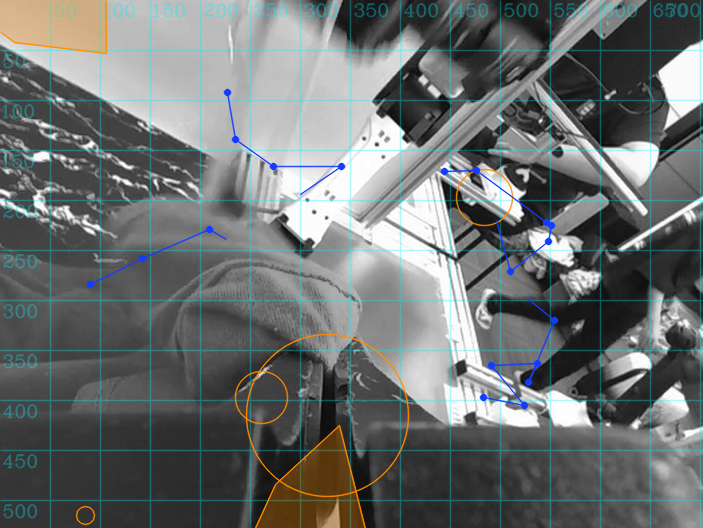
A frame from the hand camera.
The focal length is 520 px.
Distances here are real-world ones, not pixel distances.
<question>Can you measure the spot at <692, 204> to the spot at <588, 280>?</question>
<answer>Around 1.20 meters.</answer>
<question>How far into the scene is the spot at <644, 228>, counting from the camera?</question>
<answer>Around 4.17 meters.</answer>
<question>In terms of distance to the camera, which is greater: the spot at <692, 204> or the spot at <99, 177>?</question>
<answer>The spot at <692, 204>.</answer>
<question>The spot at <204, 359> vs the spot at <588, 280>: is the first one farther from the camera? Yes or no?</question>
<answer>No.</answer>
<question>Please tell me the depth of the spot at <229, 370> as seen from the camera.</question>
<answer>Around 0.11 meters.</answer>
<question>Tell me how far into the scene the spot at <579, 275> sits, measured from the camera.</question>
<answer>Around 3.51 meters.</answer>
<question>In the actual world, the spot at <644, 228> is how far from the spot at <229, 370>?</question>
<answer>Around 4.70 meters.</answer>
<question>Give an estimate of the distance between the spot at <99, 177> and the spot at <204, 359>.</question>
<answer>Around 0.72 meters.</answer>
